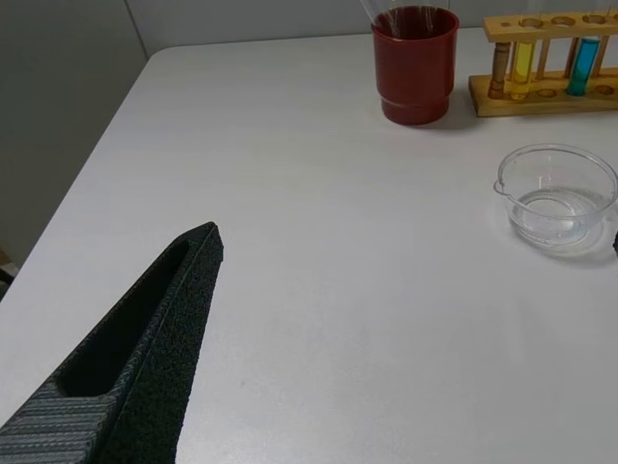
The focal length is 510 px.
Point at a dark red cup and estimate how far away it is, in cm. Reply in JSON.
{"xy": [413, 54], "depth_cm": 45.5}
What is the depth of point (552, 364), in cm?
31.6
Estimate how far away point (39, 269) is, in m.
0.397
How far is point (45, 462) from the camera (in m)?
0.066
